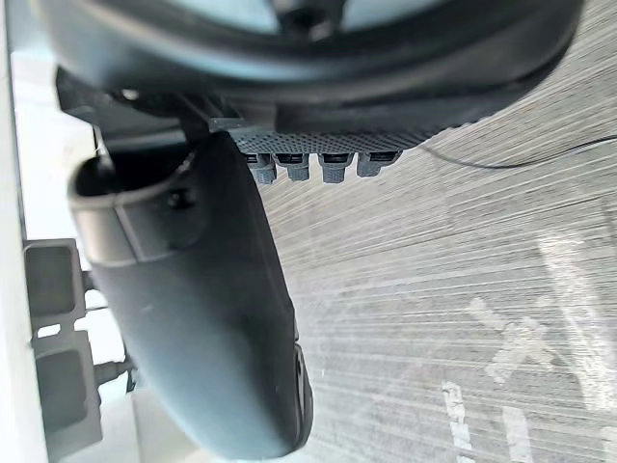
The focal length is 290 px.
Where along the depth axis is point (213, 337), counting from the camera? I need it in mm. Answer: 61 millimetres
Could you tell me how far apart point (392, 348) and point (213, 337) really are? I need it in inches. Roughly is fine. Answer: 31 inches
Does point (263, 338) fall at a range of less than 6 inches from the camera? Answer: yes
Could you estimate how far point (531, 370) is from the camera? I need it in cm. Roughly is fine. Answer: 54 centimetres
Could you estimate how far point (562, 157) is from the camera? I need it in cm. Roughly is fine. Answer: 48 centimetres
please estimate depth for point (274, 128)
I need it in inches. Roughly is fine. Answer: 3 inches
